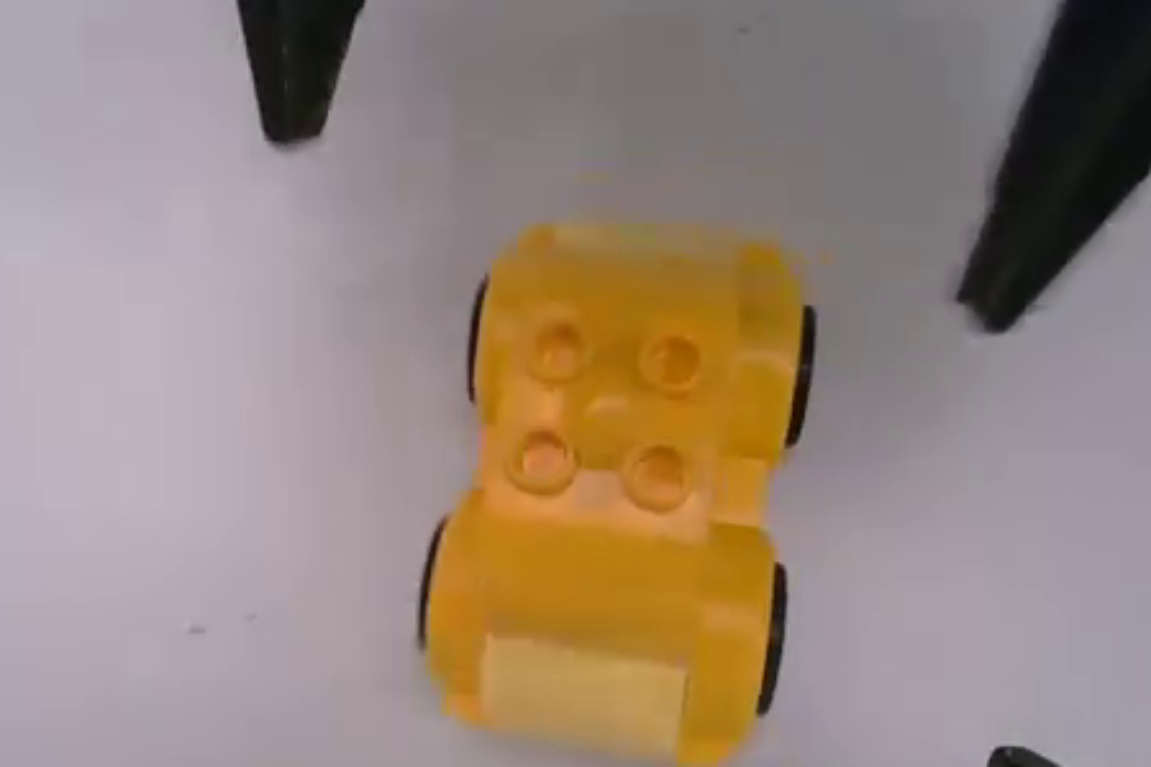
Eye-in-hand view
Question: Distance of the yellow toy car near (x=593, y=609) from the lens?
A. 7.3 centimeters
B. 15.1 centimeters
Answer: B

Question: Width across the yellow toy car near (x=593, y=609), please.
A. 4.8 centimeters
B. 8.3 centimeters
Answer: A

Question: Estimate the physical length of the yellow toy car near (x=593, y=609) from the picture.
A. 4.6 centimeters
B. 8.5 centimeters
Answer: B

